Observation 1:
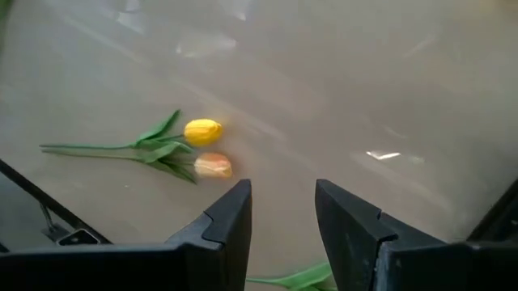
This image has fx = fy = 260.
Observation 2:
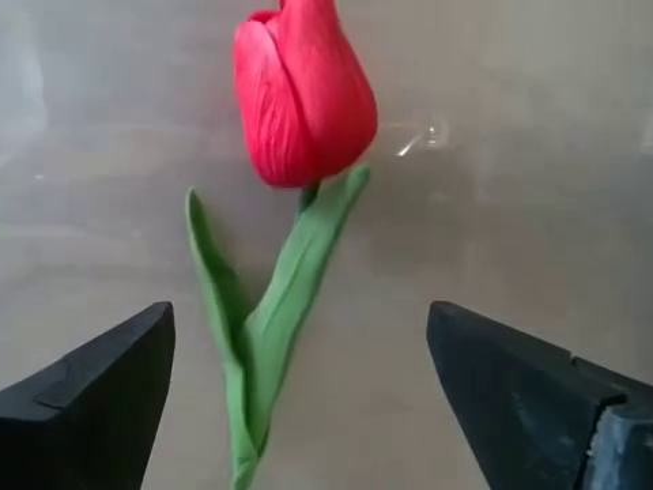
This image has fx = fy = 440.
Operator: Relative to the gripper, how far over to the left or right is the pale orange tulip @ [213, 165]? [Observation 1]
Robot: left 7.3 centimetres
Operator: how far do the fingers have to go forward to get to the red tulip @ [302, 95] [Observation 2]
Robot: 0.8 centimetres
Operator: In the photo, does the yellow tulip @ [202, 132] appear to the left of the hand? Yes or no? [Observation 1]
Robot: yes
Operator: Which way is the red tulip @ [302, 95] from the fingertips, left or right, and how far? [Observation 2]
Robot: left 0.3 centimetres
